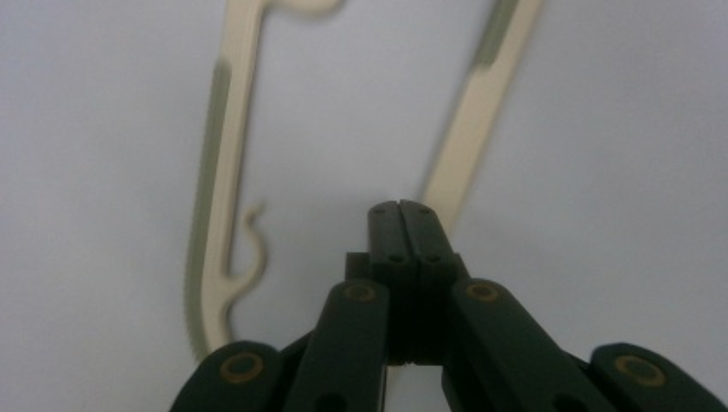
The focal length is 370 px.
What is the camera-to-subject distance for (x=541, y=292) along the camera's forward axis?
0.120m

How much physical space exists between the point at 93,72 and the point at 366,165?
97mm

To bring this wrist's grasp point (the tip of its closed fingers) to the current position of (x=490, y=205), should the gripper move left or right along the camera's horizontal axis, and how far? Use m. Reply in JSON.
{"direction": "right", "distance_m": 0.032}

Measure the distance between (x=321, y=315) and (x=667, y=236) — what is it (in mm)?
117

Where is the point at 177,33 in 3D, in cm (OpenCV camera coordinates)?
(-6.1, -5.7, 12.2)

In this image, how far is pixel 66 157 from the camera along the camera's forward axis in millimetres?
125

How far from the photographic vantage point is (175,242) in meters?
0.124

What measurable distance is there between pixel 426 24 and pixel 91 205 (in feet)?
0.414

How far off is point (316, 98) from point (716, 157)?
12.8cm

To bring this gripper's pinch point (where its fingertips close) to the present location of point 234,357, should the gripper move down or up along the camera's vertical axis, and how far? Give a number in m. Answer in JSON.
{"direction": "down", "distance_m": 0.017}

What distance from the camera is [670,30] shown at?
116mm

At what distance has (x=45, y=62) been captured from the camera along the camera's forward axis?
125mm

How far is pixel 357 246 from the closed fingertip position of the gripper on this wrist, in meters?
0.015

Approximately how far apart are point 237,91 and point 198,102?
0.54 inches

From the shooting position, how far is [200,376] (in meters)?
0.053

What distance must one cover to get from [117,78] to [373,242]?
107mm

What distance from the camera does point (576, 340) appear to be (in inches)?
4.71

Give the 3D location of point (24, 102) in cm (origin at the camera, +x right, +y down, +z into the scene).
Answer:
(-11.4, -3.5, 12.5)

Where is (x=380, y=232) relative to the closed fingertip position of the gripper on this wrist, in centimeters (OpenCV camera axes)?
(-0.5, 0.0, -2.6)

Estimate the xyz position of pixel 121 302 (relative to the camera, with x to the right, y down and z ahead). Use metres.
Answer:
(-0.082, 0.033, 0.126)

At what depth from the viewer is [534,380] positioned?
4.9 centimetres

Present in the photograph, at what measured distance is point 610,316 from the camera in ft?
0.390
